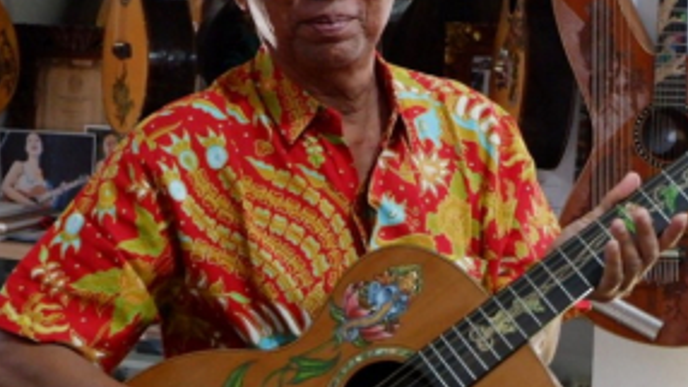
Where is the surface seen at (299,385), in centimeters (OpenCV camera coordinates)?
(-5, 21, 147)

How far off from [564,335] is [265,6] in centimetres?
193

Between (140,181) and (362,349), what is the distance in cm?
30

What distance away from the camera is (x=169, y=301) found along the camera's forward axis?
155cm

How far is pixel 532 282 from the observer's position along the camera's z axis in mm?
1459

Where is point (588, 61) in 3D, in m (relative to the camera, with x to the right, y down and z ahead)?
(0.49, -0.26, 2.68)

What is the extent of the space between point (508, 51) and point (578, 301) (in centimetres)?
150

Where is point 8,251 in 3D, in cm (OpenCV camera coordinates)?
(-88, 15, 362)

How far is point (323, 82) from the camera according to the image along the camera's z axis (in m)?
1.51

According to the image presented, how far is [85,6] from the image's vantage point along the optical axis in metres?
3.71

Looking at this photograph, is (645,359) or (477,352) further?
(645,359)

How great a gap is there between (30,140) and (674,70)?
1.98 metres

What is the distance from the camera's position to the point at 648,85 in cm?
264

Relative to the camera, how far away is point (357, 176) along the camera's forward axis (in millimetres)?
1530

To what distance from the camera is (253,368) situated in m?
1.48

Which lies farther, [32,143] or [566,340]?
[32,143]

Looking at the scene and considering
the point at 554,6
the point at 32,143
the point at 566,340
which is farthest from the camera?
the point at 32,143

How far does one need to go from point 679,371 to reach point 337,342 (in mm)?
1503

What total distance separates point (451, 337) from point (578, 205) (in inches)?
50.5

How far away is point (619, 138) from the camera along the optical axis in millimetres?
2637

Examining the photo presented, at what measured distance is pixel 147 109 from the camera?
3.38 m

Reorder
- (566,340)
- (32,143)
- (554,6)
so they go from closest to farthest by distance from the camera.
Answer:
(554,6)
(566,340)
(32,143)

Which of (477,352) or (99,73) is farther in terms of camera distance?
(99,73)
